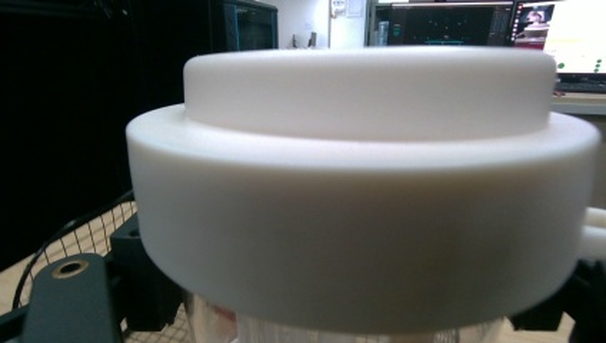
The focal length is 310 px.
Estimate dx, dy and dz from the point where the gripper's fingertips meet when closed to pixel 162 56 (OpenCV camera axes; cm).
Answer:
(-60.7, -49.6, 120.7)

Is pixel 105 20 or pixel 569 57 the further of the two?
pixel 569 57

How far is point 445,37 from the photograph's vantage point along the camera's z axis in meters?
1.674

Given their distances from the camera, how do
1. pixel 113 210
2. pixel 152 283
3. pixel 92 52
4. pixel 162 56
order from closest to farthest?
pixel 152 283 < pixel 113 210 < pixel 92 52 < pixel 162 56

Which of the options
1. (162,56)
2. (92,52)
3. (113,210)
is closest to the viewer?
(113,210)

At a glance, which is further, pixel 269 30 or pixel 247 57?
pixel 269 30

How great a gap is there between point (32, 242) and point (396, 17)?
1.915m

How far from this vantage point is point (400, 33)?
1.716 metres

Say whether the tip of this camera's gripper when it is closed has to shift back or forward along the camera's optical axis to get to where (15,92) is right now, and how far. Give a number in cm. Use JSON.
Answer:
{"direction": "forward", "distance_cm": 82.7}

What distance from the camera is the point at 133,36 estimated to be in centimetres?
122.3

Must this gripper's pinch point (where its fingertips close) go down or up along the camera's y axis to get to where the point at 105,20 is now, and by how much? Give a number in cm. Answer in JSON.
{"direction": "up", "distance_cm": 57.5}

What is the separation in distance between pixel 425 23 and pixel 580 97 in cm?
79.9

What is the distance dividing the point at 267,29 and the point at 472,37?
1096 mm

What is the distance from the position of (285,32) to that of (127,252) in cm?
386.8

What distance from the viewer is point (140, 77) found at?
4.248 ft

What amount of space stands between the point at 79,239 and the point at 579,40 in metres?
2.074

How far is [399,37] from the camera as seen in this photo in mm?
1724

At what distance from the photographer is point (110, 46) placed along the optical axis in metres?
1.221

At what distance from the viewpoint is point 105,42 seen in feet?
3.924

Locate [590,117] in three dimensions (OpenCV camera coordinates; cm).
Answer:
(118.0, -21.8, 126.3)

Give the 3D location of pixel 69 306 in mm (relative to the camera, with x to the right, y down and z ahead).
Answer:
(-47, 27, 62)

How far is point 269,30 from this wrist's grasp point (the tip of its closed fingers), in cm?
177.3

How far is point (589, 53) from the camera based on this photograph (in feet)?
4.800

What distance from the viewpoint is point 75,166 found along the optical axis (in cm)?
118.0

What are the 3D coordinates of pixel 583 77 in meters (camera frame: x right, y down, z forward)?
(1.364, -0.452, 1.497)

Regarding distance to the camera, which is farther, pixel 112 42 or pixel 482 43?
pixel 482 43

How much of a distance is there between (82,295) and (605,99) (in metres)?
1.821
